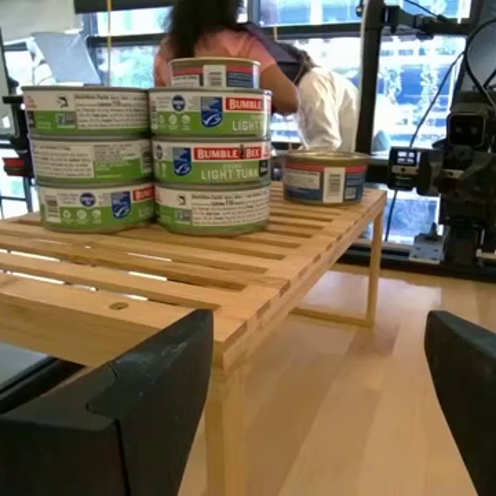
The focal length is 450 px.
How much length does the green-label tuna tin @ (192, 112) have? Round it. Reply in plain English. Answer: The longest visible dimension of the green-label tuna tin @ (192, 112) is 8 cm.
What distance separates the green-label tuna tin @ (192, 112) from the camera? Round it. Reply in plain English. Answer: In camera coordinates, the green-label tuna tin @ (192, 112) has a depth of 28 cm.
What gripper opening do I need for the green-label tuna tin @ (192, 112)? Round it. Reply in plain English. Answer: The width of the green-label tuna tin @ (192, 112) is 3 cm.
